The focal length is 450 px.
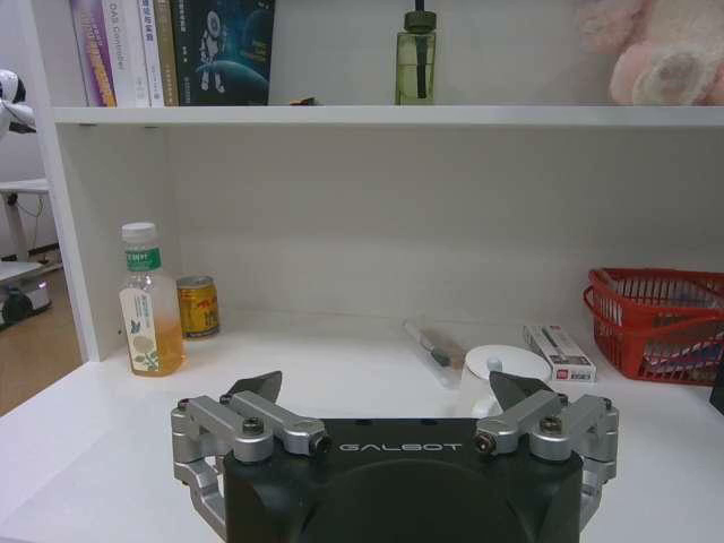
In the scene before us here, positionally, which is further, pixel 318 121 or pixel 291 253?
pixel 291 253

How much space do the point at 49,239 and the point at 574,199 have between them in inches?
179.79

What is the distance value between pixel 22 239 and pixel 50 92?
11.103 ft

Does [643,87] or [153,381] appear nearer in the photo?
[643,87]

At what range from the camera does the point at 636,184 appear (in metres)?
0.684

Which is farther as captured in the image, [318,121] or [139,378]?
[139,378]

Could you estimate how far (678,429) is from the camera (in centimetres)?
50.4

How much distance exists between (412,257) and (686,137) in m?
0.445

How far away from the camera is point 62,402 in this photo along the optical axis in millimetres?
546

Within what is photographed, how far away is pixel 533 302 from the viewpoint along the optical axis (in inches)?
30.05

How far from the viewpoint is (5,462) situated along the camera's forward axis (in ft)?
1.463

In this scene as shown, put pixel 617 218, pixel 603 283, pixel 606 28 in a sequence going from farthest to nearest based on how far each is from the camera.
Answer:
pixel 617 218
pixel 603 283
pixel 606 28

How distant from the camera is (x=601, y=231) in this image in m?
0.713

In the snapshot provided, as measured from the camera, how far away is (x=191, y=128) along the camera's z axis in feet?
2.437

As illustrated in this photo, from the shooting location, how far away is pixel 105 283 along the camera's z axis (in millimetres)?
643

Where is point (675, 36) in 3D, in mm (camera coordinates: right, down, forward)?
(351, -273, 500)

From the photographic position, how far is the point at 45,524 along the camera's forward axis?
0.362 m

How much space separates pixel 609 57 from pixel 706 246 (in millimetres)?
332

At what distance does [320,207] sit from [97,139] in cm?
34.0

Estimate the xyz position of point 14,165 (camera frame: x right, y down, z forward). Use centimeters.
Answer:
(-285.3, -91.5, 358.8)

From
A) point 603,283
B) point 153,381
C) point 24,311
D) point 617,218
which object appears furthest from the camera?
point 24,311

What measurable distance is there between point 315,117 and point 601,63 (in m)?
0.446

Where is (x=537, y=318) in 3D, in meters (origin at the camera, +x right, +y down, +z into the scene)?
(0.299, 0.070, 0.770)
